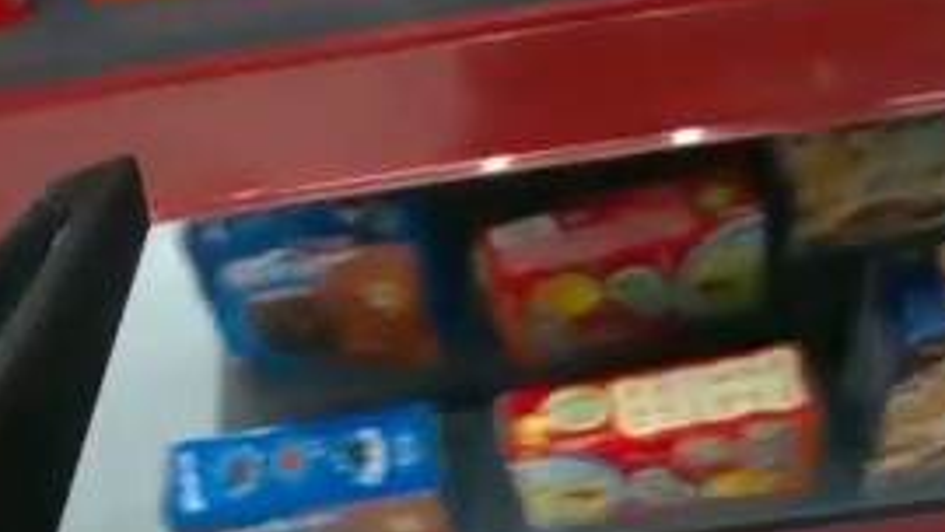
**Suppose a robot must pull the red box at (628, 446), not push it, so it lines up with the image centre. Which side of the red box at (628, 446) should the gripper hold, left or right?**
Left

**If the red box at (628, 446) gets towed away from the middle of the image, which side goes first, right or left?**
Right

